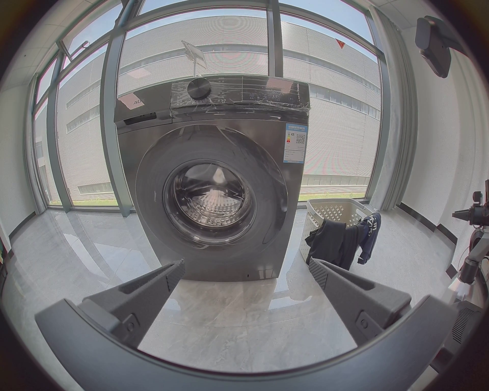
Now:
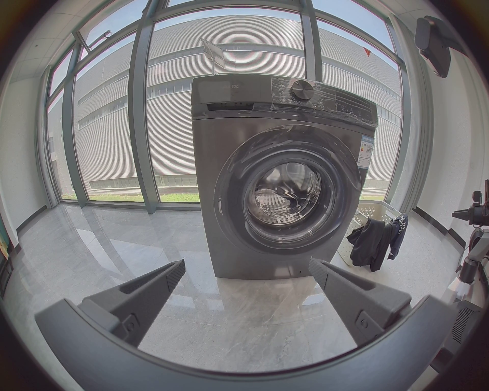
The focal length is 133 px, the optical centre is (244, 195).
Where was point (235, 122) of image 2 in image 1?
[145, 132]
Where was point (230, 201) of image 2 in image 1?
[154, 204]
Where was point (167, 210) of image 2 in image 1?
hidden
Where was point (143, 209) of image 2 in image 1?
[119, 212]
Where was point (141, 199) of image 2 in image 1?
[117, 203]
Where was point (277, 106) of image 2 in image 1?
[176, 110]
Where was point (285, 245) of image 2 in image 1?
[219, 247]
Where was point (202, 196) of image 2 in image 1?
[133, 200]
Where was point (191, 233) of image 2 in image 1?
hidden
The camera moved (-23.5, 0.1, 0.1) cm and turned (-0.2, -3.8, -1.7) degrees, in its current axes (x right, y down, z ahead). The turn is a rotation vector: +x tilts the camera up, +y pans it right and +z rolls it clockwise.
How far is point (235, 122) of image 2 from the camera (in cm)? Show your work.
In image 1: (145, 132)
Lens distortion: too large to triangulate
Depth by eye ≈ 31.9 cm
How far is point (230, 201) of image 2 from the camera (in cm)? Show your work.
In image 1: (154, 204)
Lens distortion: too large to triangulate
Depth by eye ≈ 41.0 cm
